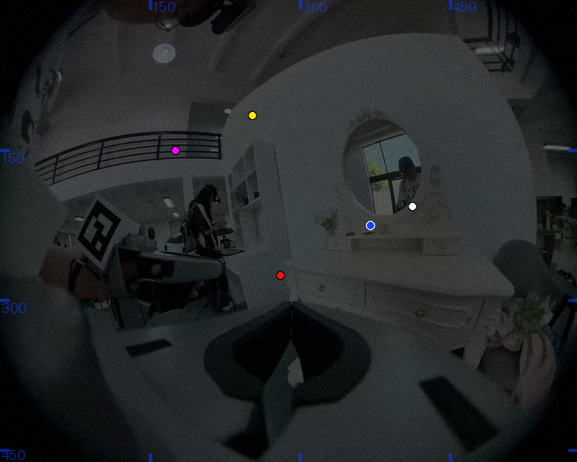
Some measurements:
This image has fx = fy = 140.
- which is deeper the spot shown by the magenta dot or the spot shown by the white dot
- I'd go with the spot shown by the magenta dot.
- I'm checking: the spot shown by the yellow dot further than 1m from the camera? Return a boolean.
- true
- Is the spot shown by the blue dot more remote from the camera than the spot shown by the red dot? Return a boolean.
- false
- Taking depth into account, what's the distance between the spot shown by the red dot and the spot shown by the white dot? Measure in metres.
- Somewhere around 1.276m.
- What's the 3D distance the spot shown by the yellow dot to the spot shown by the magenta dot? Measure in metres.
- About 2.266m.
